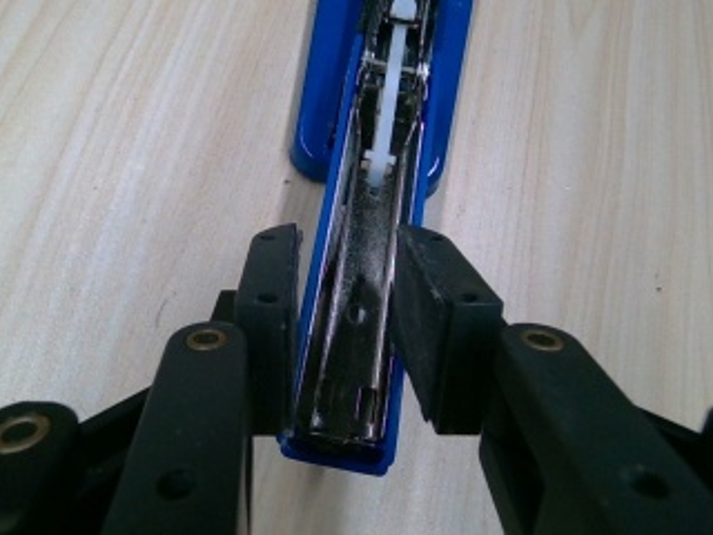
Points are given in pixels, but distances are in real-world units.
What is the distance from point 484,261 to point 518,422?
0.305 ft

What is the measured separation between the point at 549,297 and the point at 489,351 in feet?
0.29

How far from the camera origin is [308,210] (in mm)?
152

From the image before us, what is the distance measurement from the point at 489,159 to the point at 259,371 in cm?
12.3

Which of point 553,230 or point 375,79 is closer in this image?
point 375,79

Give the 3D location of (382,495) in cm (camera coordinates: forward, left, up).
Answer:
(12.9, -0.7, -6.1)

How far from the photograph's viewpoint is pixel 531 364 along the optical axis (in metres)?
0.07

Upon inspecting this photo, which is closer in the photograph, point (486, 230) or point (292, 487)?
point (292, 487)

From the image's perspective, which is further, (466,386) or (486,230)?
(486,230)

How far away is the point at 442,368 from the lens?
0.08 m

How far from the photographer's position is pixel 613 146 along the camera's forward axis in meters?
0.18

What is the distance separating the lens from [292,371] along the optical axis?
0.274 ft

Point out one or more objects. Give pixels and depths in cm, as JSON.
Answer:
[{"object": "long metal track", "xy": [377, 224], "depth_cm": 10.7}]

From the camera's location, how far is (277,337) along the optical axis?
0.08m

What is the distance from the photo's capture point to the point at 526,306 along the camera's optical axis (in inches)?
6.11

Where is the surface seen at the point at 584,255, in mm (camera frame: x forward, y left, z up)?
(165, -74, 4)

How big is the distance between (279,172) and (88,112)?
0.07 meters

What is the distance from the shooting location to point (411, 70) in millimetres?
128
